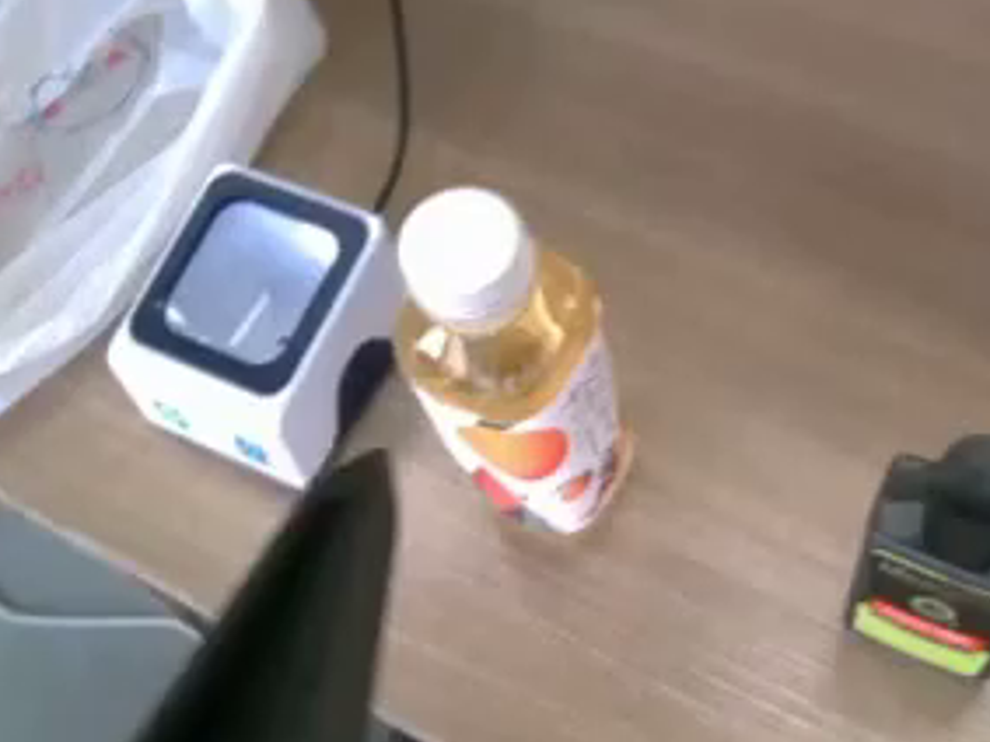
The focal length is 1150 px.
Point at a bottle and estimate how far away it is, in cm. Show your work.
Pixel: (498, 341)
Edge pixels: (424, 409), (601, 309)
Span in the image = √((601 − 424)² + (409 − 309)²) = 203 px
Real span ≈ 6.8 cm
Depth = focal length × real span ÷ span in the image = 1150 × 6.8 ÷ 203 = 38.5 cm
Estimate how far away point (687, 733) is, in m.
0.46
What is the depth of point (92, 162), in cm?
61.2
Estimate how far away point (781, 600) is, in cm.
47.9
